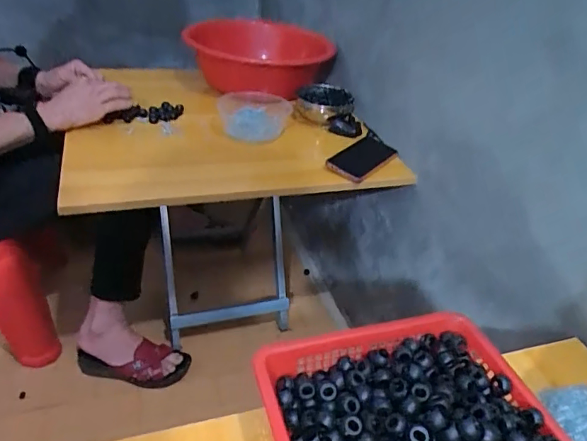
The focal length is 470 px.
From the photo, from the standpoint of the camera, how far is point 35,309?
2.990 feet

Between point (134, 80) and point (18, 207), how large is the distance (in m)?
0.340

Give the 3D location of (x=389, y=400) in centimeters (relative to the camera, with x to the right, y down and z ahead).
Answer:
(7.8, 14.6, 38.1)

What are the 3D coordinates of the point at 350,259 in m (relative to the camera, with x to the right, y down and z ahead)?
(0.146, 0.100, 1.191)

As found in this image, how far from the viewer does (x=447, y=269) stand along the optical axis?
81.2 cm

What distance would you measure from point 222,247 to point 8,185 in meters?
0.643

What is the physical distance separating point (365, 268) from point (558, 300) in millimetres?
540

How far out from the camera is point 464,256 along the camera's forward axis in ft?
2.490

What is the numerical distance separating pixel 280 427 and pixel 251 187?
0.450 m

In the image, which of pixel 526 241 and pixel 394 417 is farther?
pixel 526 241

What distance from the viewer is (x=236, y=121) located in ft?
2.911

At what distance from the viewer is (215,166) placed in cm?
78.2

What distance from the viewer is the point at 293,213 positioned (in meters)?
1.345

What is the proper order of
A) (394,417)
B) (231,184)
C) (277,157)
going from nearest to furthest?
(394,417), (231,184), (277,157)

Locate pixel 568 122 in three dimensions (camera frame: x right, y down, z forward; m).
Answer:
(0.334, -0.119, 0.570)

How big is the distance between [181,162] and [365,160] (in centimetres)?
35.8

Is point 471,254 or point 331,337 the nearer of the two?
point 331,337

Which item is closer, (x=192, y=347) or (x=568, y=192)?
(x=568, y=192)

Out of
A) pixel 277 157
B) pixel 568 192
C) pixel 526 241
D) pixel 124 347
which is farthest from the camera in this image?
pixel 124 347

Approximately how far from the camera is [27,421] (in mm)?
929

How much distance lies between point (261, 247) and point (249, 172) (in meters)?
0.583

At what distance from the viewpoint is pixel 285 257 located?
4.567ft

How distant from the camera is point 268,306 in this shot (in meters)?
1.100
